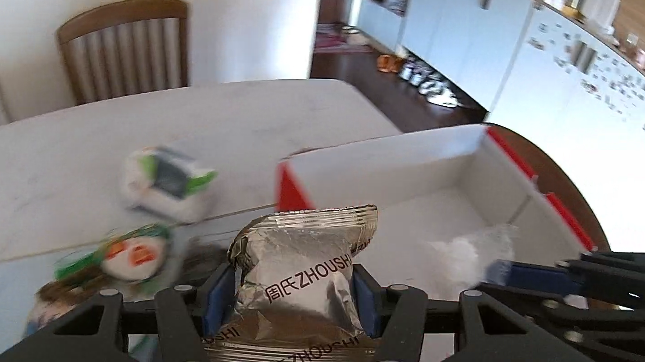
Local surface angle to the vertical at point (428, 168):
3 degrees
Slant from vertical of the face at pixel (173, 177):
29 degrees
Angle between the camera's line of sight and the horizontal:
43 degrees
